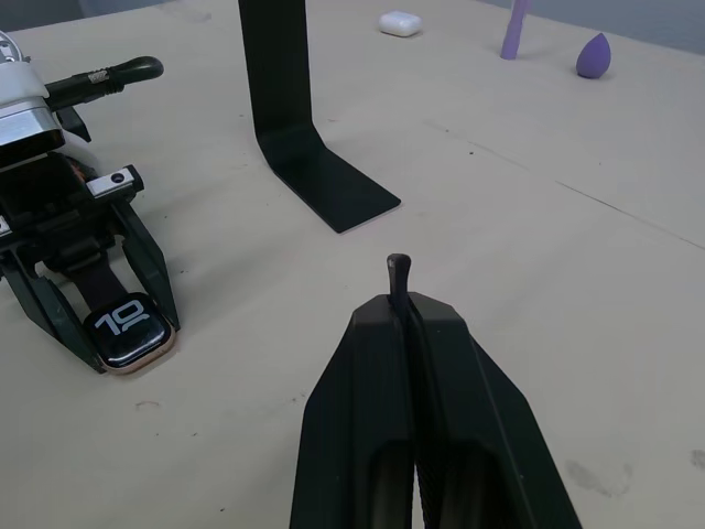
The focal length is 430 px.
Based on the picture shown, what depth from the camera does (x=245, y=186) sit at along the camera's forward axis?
31.7 cm

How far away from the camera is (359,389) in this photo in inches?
2.49

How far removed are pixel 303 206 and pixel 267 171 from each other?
0.177ft

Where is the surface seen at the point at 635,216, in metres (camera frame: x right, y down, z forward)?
(0.195, -0.030, 0.298)

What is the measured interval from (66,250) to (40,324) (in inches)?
1.48

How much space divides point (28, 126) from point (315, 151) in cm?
20.1

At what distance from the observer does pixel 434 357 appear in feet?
0.23

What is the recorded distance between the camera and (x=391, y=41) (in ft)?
1.77

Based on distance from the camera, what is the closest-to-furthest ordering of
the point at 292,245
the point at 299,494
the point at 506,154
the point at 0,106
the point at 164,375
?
the point at 299,494 → the point at 0,106 → the point at 164,375 → the point at 292,245 → the point at 506,154

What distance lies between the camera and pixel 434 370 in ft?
0.22

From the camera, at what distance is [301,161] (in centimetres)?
33.2

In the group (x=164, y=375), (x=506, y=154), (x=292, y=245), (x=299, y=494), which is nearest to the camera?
(x=299, y=494)

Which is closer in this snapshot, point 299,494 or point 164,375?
point 299,494

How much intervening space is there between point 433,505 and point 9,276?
0.22 m

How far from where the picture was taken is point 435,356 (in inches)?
2.70

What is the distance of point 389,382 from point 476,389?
1.3cm

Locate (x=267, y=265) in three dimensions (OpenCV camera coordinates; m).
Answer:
(-0.052, 0.003, 0.260)

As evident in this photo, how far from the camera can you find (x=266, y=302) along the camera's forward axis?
0.24m

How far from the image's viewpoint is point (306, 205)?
30.1 cm

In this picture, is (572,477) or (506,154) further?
(506,154)

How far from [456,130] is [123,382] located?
12.43 inches

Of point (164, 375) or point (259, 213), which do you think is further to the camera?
point (259, 213)

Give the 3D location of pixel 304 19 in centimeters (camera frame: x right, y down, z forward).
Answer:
(-3.2, -15.6, 27.8)
